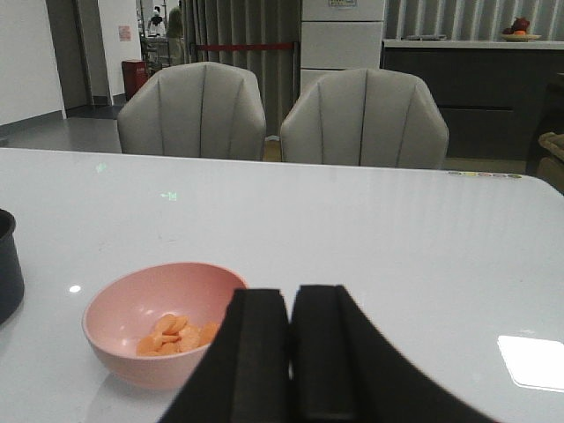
what is distance of the spot at (354, 191) to the camera
Answer: 773 mm
what is distance of the spot at (442, 345) to the camera
Answer: 402 mm
what is distance of the spot at (17, 342) to the camera
Answer: 401 mm
what is distance of the spot at (336, 267) to the camera
Answer: 530 mm
what is distance of the spot at (452, 388) to the camera
Answer: 353 mm
what is distance of the spot at (82, 374) to the camera
Answer: 364 mm
Range to the spot at (491, 200)?
Answer: 732 mm
